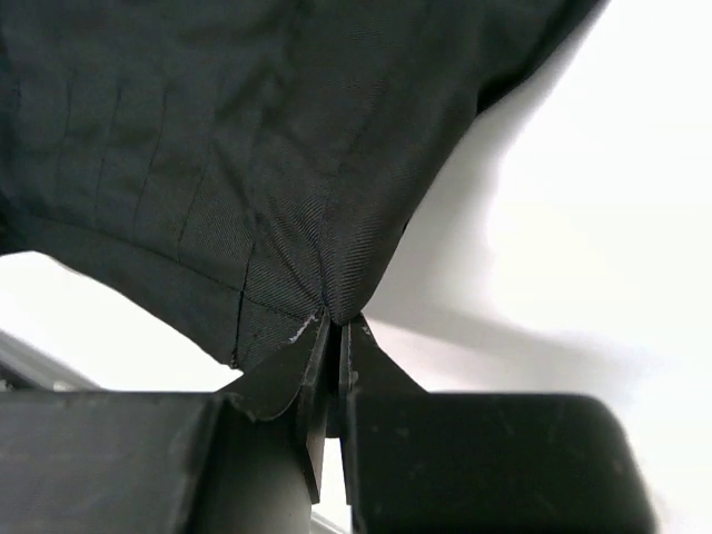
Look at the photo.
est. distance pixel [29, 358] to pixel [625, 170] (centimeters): 59
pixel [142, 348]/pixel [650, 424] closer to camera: pixel [650, 424]
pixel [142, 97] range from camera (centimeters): 25
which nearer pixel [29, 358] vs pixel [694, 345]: pixel [694, 345]
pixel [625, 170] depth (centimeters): 17
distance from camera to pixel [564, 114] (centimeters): 17
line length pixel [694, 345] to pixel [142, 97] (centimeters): 30
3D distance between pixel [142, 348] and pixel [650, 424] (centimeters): 36
